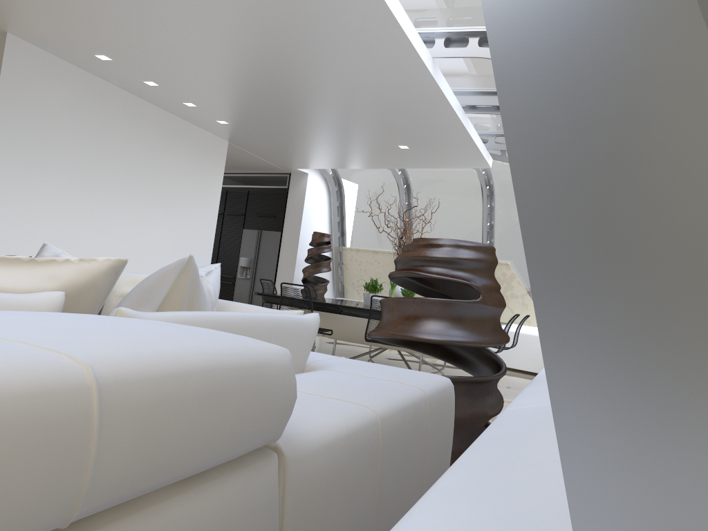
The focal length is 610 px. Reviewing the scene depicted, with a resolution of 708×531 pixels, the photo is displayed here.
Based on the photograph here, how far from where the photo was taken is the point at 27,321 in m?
0.77

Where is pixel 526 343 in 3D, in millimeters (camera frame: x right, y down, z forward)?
(2659, 1199, 9451)

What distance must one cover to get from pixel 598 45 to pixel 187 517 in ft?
2.21

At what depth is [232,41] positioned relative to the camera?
5.25 metres

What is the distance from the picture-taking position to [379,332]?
109 inches

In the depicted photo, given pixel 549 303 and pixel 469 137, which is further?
pixel 469 137

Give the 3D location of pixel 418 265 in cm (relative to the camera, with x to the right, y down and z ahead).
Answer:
(29, 0, 277)

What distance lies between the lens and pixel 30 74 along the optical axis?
6.06 meters

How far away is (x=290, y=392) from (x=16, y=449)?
19.8 inches

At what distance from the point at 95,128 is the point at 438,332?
568 cm

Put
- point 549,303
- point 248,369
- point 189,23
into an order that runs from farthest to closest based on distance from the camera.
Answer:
point 189,23, point 248,369, point 549,303

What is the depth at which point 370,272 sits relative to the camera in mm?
11643

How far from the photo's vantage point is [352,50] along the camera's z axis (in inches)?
200

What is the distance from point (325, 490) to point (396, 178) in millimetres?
9618

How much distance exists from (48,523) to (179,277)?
37.1 inches

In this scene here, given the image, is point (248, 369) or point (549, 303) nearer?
point (549, 303)

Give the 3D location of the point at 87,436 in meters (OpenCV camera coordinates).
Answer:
(-0.25, 0.16, 0.57)

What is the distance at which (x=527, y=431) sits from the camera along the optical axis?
1.43 metres

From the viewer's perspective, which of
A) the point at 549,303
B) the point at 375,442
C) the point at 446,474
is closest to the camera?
the point at 549,303

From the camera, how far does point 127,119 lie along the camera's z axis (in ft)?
24.1

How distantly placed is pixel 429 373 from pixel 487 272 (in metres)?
0.75

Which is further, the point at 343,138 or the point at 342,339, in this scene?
the point at 343,138

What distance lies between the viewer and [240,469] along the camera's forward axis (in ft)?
2.91
